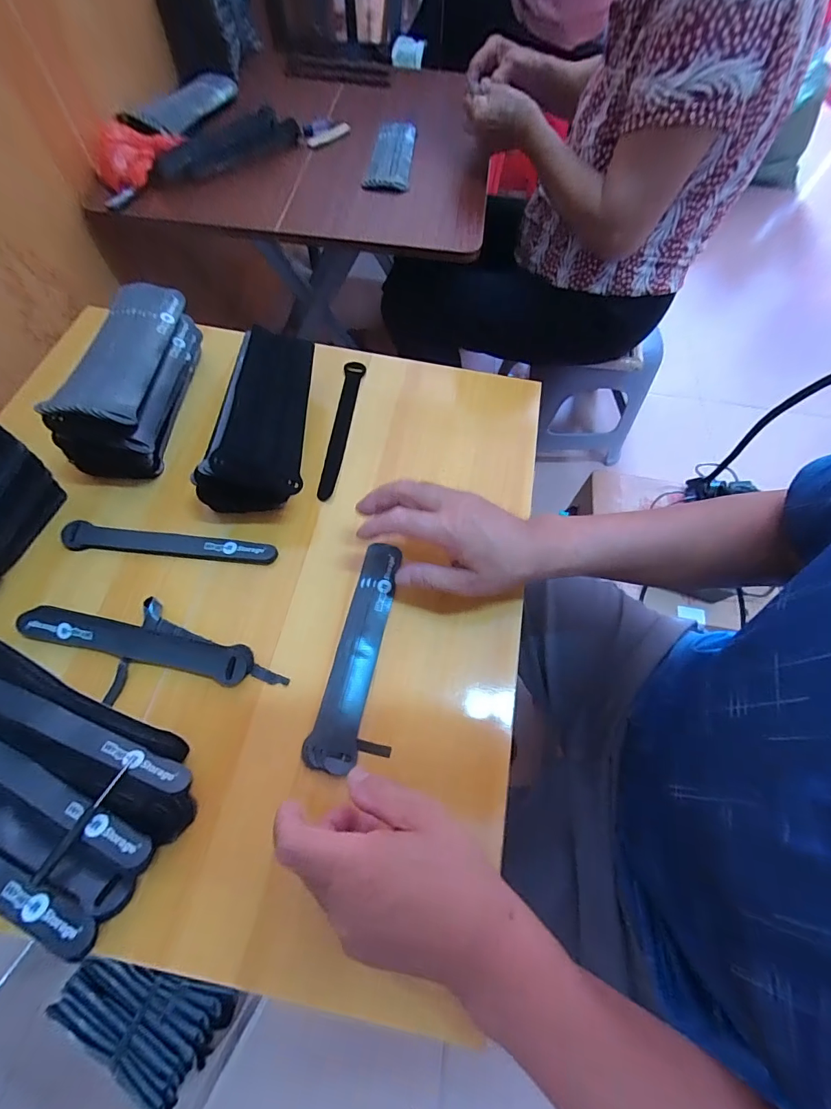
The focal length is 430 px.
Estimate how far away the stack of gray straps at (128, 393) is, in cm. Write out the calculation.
Opposite edges: (151, 284), (86, 475)
Real span: about 20.9 cm
Apparent span = sqrt((151 - 86)^2 + (475 - 284)^2) = 202 px
Distance from the camera = focal length * real span / apparent span = 430 * 20.9 / 202 = 44.5 cm
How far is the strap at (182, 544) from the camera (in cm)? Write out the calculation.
Opposite edges: (60, 535), (277, 551)
Real span: about 20.9 cm
Apparent span = sqrt((277 - 60)^2 + (551 - 535)^2) = 218 px
Distance from the camera = focal length * real span / apparent span = 430 * 20.9 / 218 = 41.2 cm
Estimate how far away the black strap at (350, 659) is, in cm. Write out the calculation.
Opposite edges: (397, 548), (325, 773)
Real span: about 20.9 cm
Apparent span = sqrt((397 - 325)^2 + (773 - 548)^2) = 236 px
Distance from the camera = focal length * real span / apparent span = 430 * 20.9 / 236 = 38.1 cm
